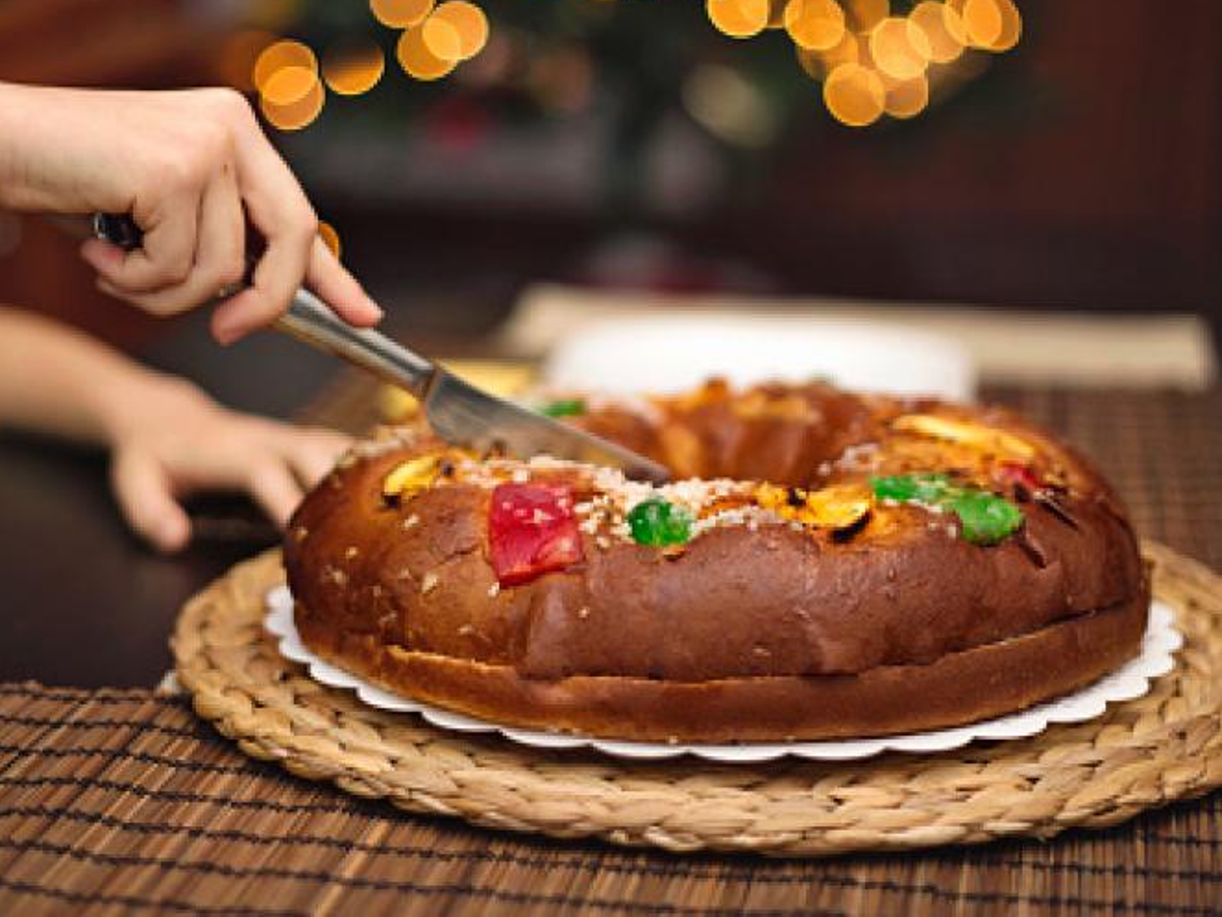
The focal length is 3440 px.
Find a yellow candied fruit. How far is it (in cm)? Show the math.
Location: (965, 435)
Edge pixels: (897, 418), (1034, 450)
Apparent span = sqrt((1034 - 897)^2 + (450 - 418)^2) = 141 px
Actual span: about 4.6 cm
Depth = focal length * actual span / apparent span = 3440 * 4.6 / 141 = 112.2 cm
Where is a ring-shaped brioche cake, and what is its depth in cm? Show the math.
Location: (729, 566)
Edge pixels: (293, 574), (1143, 566)
Apparent span = sqrt((1143 - 293)^2 + (574 - 566)^2) = 850 px
Actual span: about 25.7 cm
Depth = focal length * actual span / apparent span = 3440 * 25.7 / 850 = 104.0 cm
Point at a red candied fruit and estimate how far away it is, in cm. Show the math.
Location: (533, 531)
Edge pixels: (520, 583), (542, 483)
Apparent span = sqrt((542 - 520)^2 + (583 - 483)^2) = 102 px
Actual span: about 3.1 cm
Depth = focal length * actual span / apparent span = 3440 * 3.1 / 102 = 104.5 cm
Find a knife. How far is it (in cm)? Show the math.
Location: (433, 385)
Edge pixels: (95, 224), (666, 479)
Apparent span = sqrt((666 - 95)^2 + (479 - 224)^2) = 625 px
Actual span: about 20.8 cm
Depth = focal length * actual span / apparent span = 3440 * 20.8 / 625 = 114.5 cm
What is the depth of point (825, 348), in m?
1.41
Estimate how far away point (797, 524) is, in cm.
103.7
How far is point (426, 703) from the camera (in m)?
1.05
